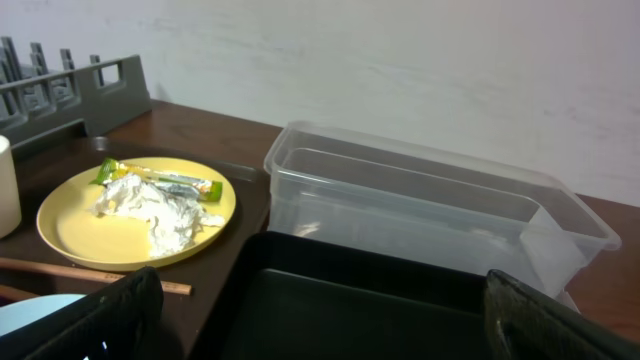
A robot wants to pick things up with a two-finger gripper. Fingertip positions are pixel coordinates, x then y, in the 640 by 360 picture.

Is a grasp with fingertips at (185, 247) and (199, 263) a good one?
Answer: Yes

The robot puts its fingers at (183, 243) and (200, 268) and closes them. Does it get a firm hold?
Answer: Yes

